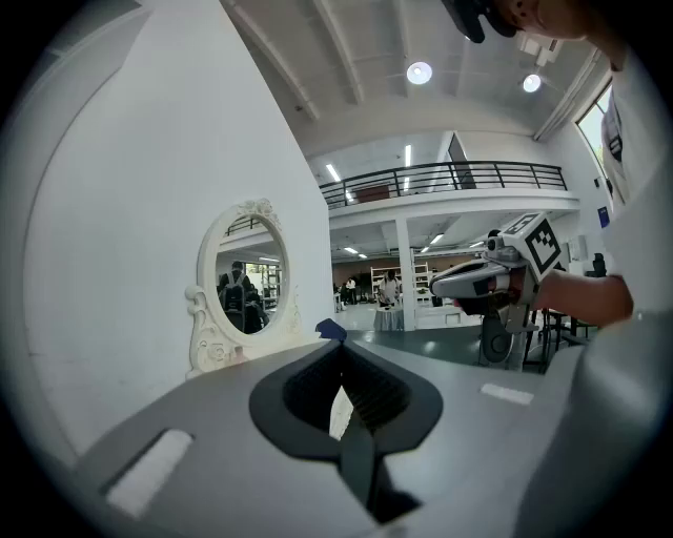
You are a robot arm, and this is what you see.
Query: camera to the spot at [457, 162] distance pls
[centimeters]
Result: 272.4
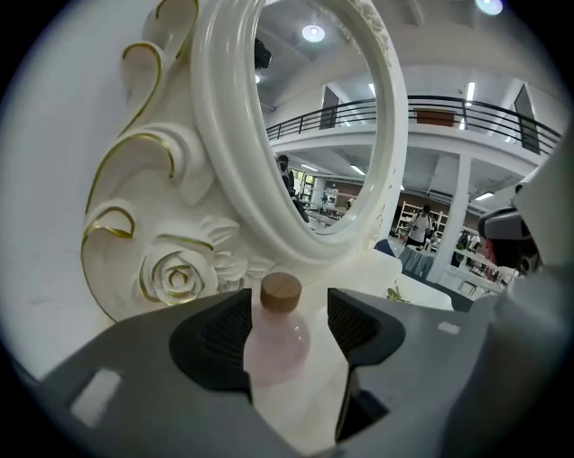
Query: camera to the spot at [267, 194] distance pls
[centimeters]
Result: 11.4
